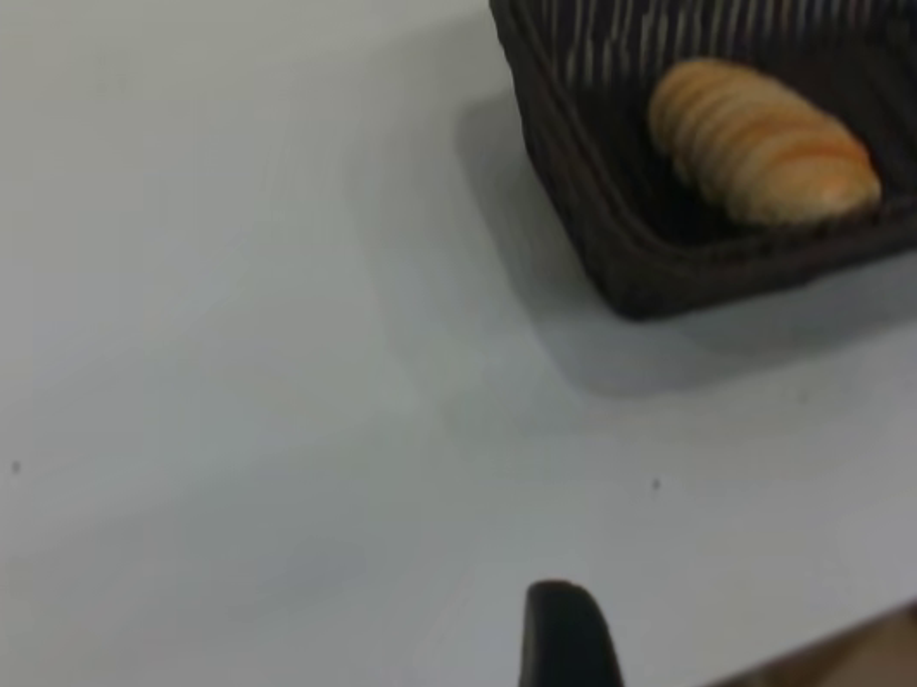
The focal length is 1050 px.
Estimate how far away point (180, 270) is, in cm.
54.9
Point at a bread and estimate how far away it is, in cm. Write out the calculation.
Location: (762, 144)
Opposite edges: (723, 210), (799, 95)
Size in the image = sqrt((799 - 723)^2 + (210 - 95)^2) = 138 px
True size ≈ 6.4 cm
Depth = focal length * true size / size in the image = 1050 * 6.4 / 138 = 48.7 cm
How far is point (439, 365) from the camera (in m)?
0.524
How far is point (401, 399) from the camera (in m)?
0.515
